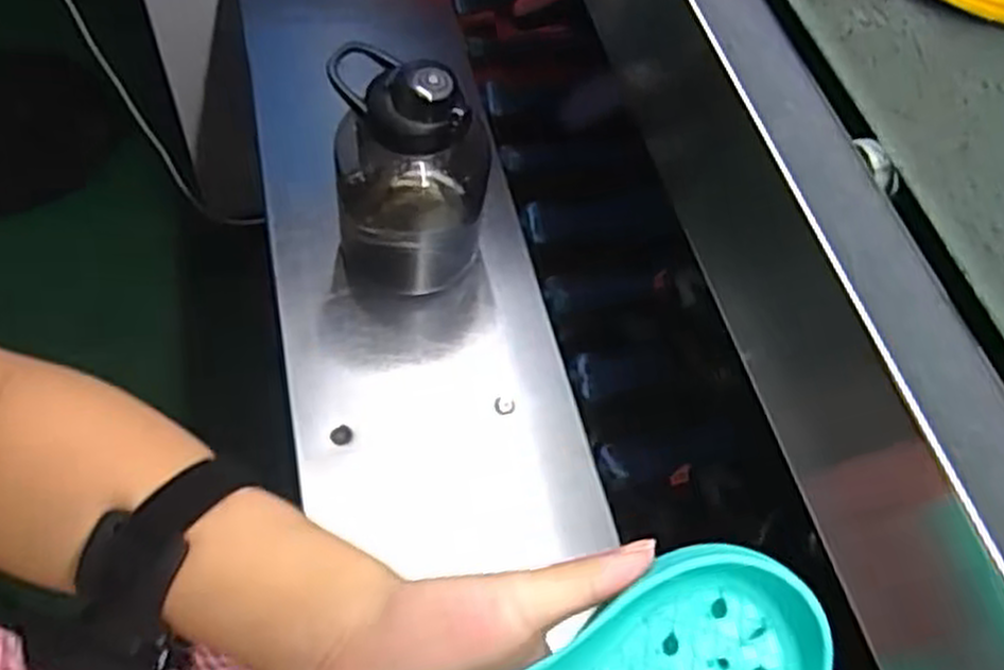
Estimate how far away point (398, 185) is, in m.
0.661
